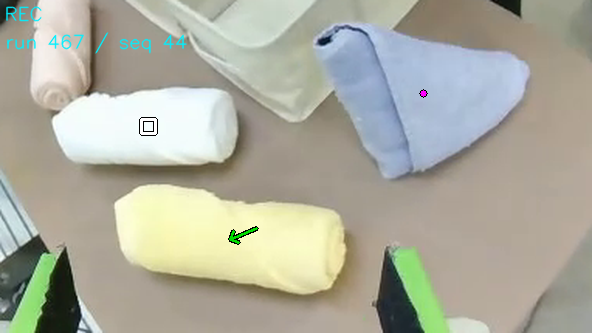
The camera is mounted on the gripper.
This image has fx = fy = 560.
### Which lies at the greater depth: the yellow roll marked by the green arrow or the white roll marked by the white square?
the white roll

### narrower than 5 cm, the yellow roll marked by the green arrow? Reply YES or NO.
NO

